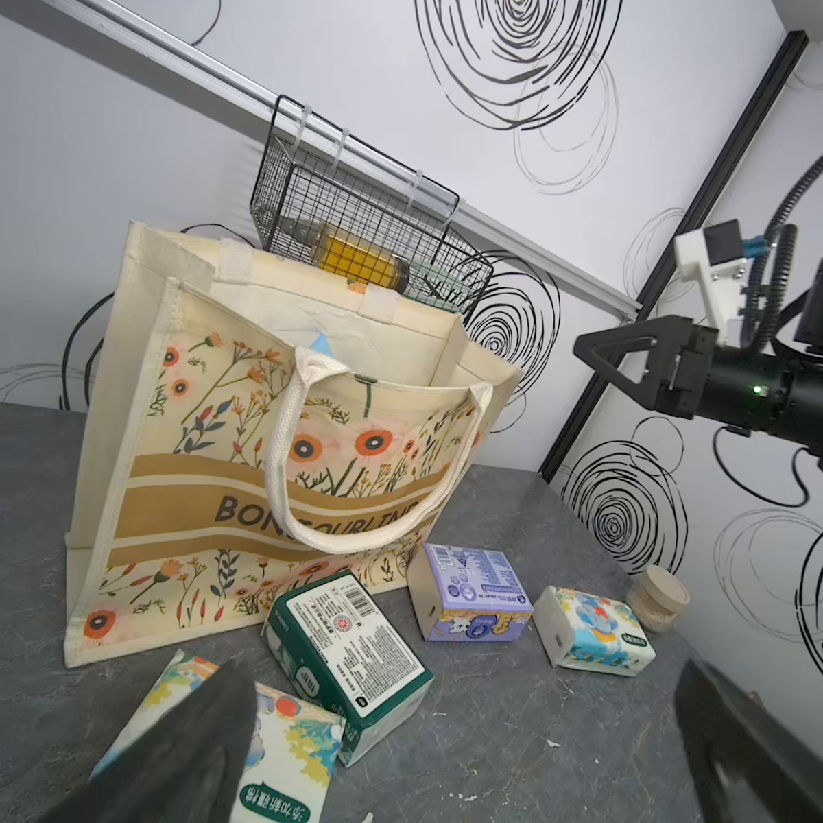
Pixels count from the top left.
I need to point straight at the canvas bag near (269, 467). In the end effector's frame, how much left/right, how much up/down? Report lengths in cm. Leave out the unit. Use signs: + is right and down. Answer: [-13.2, 7.9]
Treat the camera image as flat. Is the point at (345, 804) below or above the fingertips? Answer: below
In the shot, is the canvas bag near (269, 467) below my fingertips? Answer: no
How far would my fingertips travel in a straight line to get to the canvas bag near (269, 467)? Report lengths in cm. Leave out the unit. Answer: 25.1
